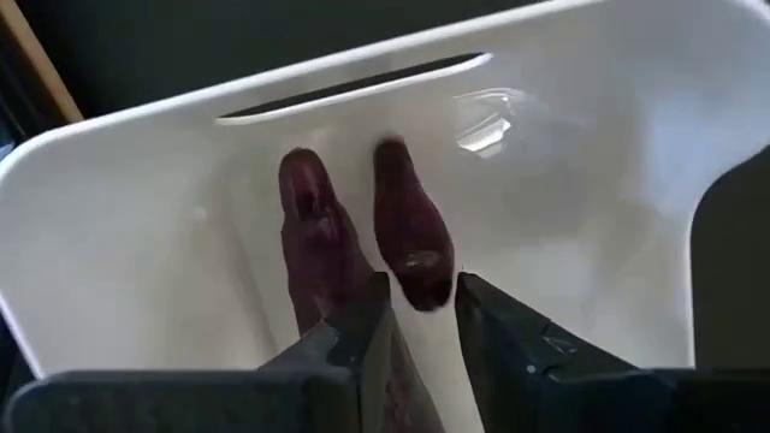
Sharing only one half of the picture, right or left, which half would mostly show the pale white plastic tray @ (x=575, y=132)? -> Right.
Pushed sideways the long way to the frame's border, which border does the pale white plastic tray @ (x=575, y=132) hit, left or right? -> Left.
